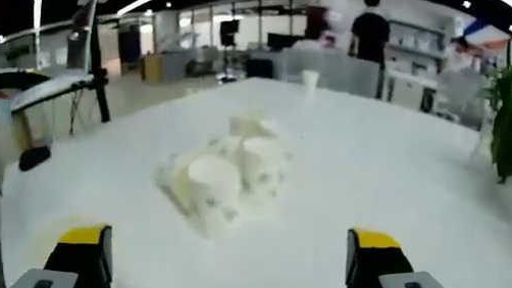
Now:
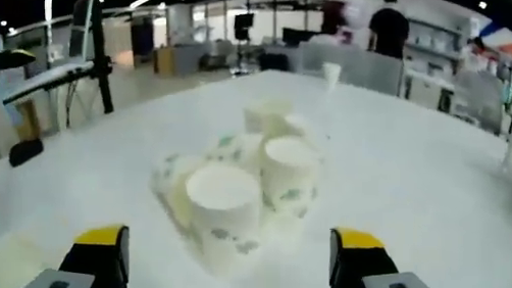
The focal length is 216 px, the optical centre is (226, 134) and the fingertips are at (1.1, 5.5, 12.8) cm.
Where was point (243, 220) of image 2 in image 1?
[230, 204]
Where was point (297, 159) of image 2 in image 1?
[269, 154]
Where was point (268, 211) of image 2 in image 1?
[247, 194]
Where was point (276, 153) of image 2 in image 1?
[252, 149]
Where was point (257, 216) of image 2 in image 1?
[239, 198]
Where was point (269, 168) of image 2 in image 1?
[247, 160]
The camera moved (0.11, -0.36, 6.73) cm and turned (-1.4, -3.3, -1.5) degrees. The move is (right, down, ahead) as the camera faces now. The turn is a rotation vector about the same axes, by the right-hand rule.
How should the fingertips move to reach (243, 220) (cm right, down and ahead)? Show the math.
Same point in image 1: (230, 204)
Lens distortion: too large to triangulate
Depth by eye ≈ 14.0 cm
Right of the camera ≈ 1.2 cm
Down from the camera ≈ 6.0 cm
From the fingertips = (right, down, depth) - fingertips = (1.2, 6.0, 14.0) - (1.1, 5.5, 12.8) = (0.1, 0.5, 1.2) cm
Would the fingertips close on that exact spot? maybe
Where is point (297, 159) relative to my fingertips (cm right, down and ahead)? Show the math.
Same point in image 1: (269, 154)
Lens distortion: too large to triangulate
Depth by eye ≈ 18.1 cm
Right of the camera ≈ 6.2 cm
Down from the camera ≈ 2.2 cm
From the fingertips = (right, down, depth) - fingertips = (6.2, 2.2, 18.1) - (1.1, 5.5, 12.8) = (5.1, -3.3, 5.3) cm
Would the fingertips close on that exact spot? no
